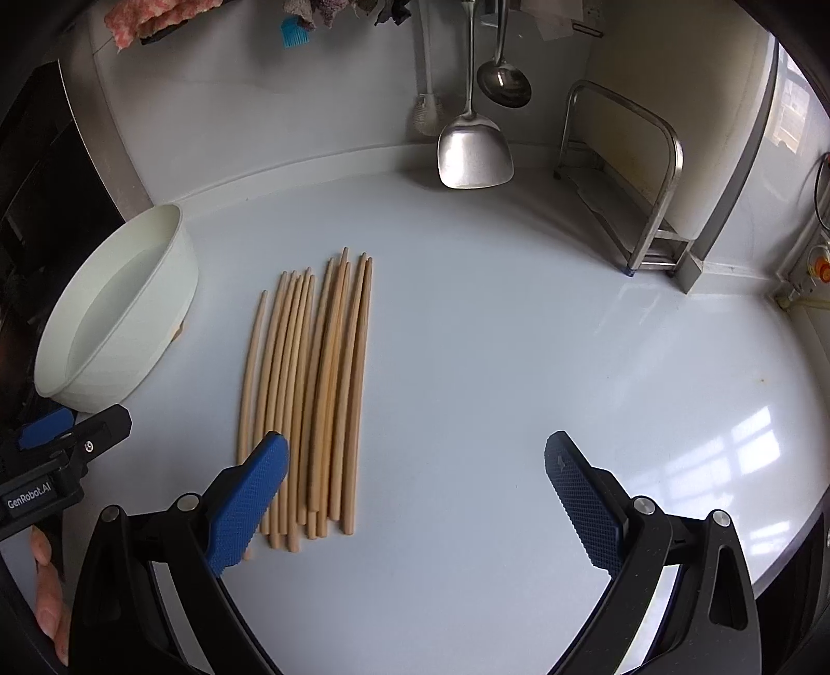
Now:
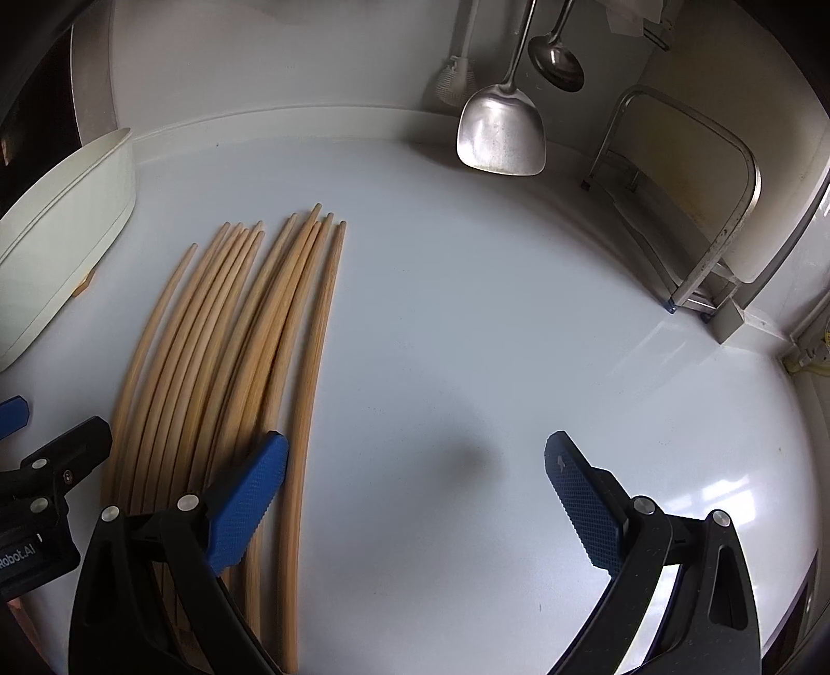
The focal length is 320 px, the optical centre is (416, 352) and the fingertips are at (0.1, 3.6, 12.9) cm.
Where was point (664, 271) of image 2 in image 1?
[619, 242]
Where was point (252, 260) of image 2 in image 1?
[312, 299]
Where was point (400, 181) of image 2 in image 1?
[402, 214]
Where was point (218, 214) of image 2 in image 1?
[273, 262]
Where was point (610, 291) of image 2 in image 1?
[577, 272]
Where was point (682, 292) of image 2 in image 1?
[635, 258]
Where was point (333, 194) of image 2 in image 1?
[355, 233]
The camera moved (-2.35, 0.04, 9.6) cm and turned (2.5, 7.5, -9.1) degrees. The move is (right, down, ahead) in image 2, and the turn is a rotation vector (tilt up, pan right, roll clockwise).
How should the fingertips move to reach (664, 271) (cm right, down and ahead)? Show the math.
Same point in image 1: (619, 242)
Lens distortion: too large to triangulate
Depth by eye: about 21.1 cm
Right of the camera: about 21.8 cm
Down from the camera: about -7.1 cm
Offset = (right, down, depth) - fingertips = (21.8, -7.1, 21.1) - (0.1, 3.6, 12.9) = (21.7, -10.7, 8.2) cm
Between the fingers? no
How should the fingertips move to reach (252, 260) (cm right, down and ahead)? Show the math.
Same point in image 1: (312, 299)
Lens distortion: too large to triangulate
Depth by eye: about 16.5 cm
Right of the camera: about -9.7 cm
Down from the camera: about -5.4 cm
Offset = (right, down, depth) - fingertips = (-9.7, -5.4, 16.5) - (0.1, 3.6, 12.9) = (-9.8, -9.0, 3.6) cm
Between the fingers? no
